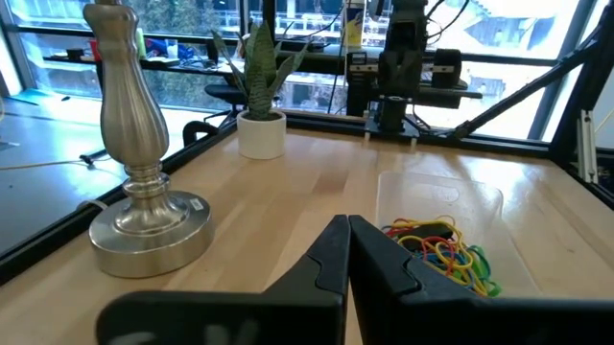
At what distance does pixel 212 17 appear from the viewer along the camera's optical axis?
89.19 inches

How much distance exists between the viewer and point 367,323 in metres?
0.08

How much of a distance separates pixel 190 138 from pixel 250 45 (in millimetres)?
250

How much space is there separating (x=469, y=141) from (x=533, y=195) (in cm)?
22.6

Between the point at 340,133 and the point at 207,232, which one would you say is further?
the point at 340,133

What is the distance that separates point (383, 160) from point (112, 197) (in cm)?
46.7

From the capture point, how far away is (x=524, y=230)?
0.42m

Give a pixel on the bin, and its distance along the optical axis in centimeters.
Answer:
(440, 195), 50.4 centimeters

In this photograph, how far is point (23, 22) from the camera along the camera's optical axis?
2.75 metres

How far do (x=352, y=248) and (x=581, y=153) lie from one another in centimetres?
75.0

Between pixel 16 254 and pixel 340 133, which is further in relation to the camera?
pixel 340 133

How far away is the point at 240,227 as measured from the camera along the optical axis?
397mm

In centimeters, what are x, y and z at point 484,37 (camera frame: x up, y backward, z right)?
(83.2, -184.9, 105.3)

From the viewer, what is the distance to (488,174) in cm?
59.1

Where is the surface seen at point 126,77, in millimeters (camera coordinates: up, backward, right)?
(89, -275, -164)

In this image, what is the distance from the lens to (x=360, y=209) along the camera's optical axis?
17.88 inches

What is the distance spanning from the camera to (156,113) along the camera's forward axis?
30.2 cm

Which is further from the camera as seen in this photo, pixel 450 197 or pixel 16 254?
pixel 450 197

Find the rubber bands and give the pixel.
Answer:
(443, 251)
